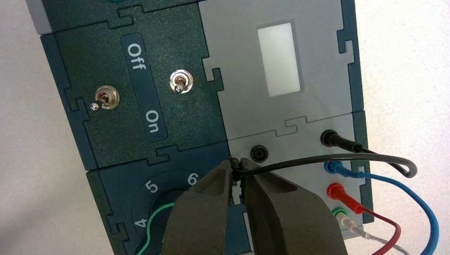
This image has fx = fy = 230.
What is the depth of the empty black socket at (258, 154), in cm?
17.9
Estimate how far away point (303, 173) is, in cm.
17.9
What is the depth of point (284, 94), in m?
0.17
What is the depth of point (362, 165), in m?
0.18
